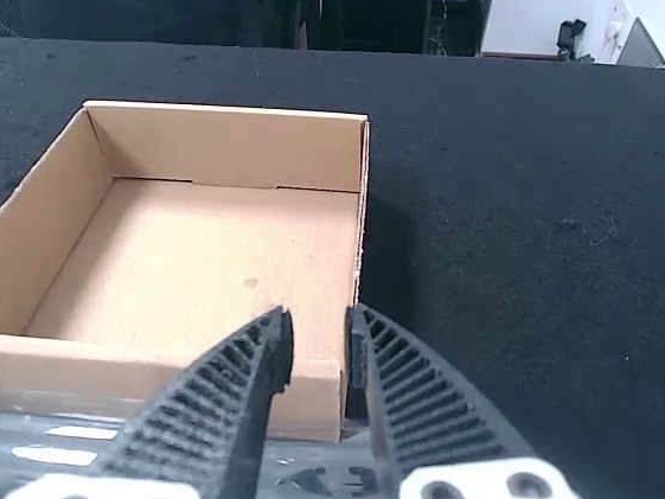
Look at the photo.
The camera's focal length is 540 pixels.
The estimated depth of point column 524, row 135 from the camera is 0.34 m.
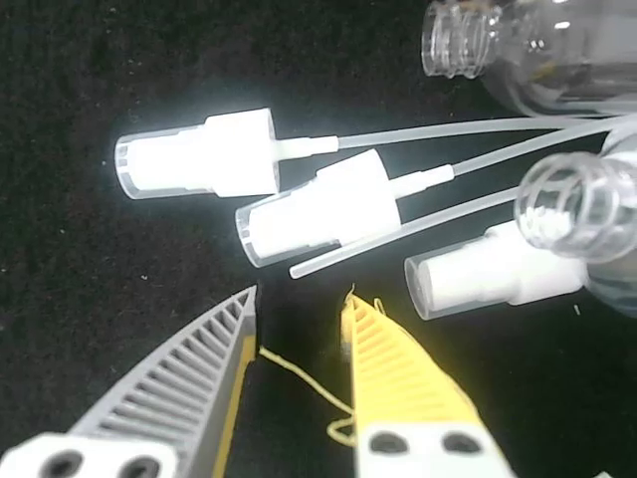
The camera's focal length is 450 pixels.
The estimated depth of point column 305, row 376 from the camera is 0.14 m.
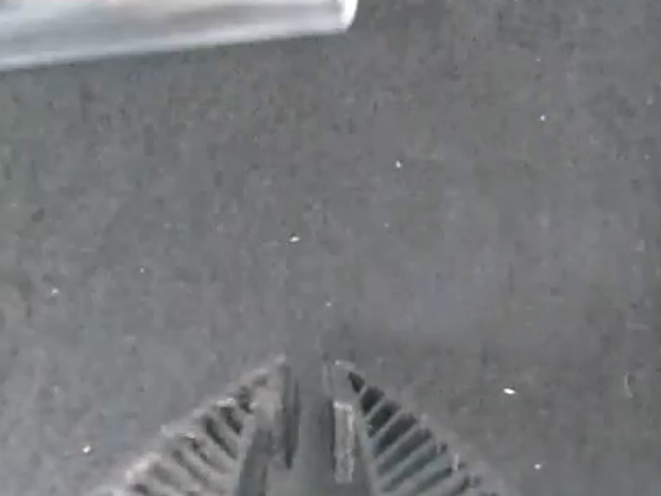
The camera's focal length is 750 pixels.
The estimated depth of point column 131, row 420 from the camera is 0.14 m.
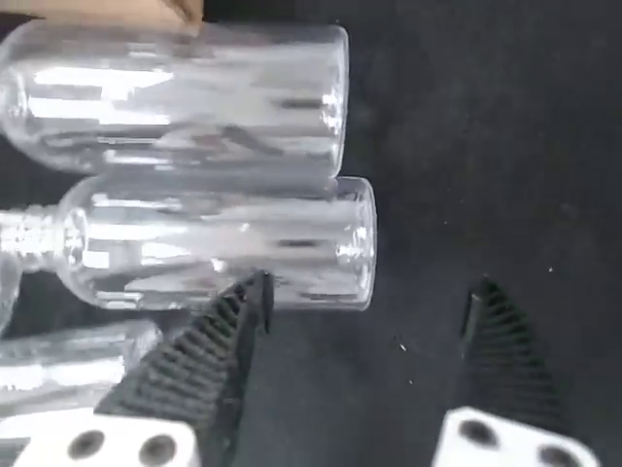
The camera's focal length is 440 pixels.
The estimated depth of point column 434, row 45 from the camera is 0.15 m.
